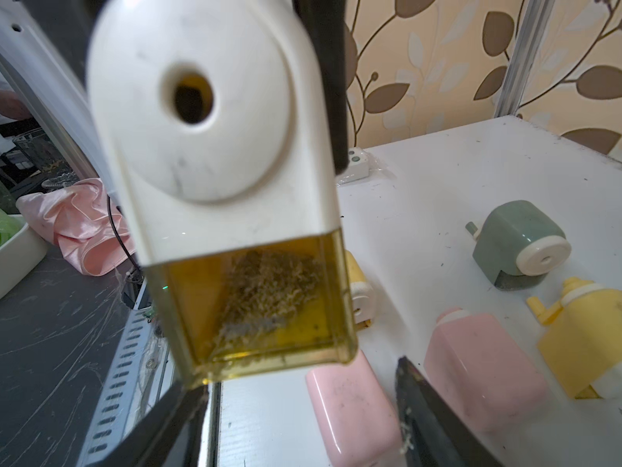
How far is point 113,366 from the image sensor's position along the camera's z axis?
0.31 m

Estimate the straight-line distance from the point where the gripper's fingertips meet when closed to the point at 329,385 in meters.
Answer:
0.12

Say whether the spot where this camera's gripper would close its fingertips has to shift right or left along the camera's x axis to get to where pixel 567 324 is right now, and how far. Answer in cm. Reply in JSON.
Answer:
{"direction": "right", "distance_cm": 22.5}

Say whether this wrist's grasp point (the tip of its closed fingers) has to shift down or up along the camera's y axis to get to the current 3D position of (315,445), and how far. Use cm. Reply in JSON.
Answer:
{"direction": "down", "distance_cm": 12.7}

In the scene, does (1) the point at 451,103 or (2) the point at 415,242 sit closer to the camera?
(2) the point at 415,242

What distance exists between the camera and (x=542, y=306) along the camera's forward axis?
0.28 metres

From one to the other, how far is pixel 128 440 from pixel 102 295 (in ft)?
1.41

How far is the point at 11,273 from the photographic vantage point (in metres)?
0.42

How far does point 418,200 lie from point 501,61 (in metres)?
0.44

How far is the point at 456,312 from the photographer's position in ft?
0.76

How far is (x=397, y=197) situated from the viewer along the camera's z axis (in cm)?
47.0

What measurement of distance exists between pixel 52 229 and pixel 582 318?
2.356 feet

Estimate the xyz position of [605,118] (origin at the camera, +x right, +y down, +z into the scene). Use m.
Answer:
(0.517, -0.188, 0.473)

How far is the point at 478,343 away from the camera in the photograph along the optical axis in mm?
209

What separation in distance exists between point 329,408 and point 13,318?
19.63 inches

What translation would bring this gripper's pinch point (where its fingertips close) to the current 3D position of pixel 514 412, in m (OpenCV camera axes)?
(0.143, 0.067, 0.092)

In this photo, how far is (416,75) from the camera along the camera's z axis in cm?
59.8

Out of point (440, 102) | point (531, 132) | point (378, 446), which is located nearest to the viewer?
point (378, 446)

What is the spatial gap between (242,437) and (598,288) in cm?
33.2

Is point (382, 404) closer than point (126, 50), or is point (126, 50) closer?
point (126, 50)

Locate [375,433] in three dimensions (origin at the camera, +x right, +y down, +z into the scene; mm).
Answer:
(42, 123, 176)

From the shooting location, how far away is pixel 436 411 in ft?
0.25

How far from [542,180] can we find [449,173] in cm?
14.0

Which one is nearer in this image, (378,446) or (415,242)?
(378,446)

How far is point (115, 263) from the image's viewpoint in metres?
0.43

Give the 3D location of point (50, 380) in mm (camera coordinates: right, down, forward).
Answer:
(-312, 163, 303)

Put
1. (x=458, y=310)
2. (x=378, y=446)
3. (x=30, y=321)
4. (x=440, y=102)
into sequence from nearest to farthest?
(x=378, y=446) → (x=458, y=310) → (x=30, y=321) → (x=440, y=102)
